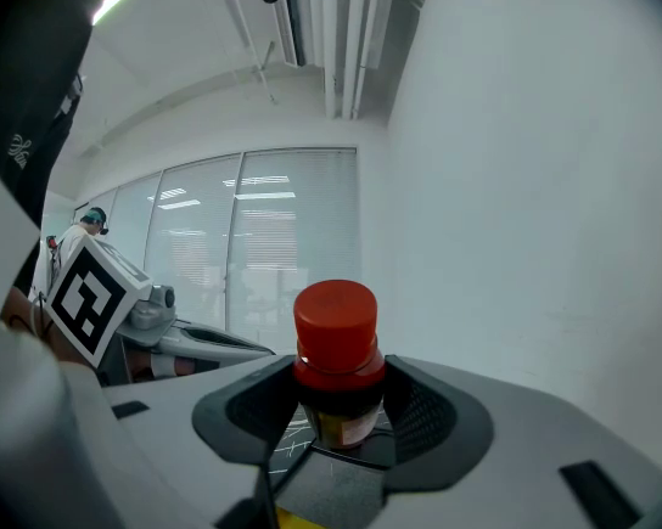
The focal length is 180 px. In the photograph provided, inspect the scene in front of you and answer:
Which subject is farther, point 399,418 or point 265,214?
point 265,214

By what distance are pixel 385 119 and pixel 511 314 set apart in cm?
193.3

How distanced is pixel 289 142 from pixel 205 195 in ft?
3.023

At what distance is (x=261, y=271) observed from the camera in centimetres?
142.4

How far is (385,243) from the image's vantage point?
135.5 cm

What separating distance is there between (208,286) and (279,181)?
108.0 cm

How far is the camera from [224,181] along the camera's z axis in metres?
1.517

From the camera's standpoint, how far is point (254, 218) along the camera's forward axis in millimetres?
1474

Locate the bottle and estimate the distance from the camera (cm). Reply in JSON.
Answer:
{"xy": [336, 359], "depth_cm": 7.1}

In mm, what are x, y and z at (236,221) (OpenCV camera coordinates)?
(-809, -364, 1478)

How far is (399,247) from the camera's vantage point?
4.021 ft

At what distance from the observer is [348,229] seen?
56.23 inches

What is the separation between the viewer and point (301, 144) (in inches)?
58.81

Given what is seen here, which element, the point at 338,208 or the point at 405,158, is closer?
the point at 405,158

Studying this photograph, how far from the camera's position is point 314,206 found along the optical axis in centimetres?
146.0

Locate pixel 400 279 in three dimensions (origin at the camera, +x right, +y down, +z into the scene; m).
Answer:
(0.470, 0.098, 1.178)

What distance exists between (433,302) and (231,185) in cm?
180.4
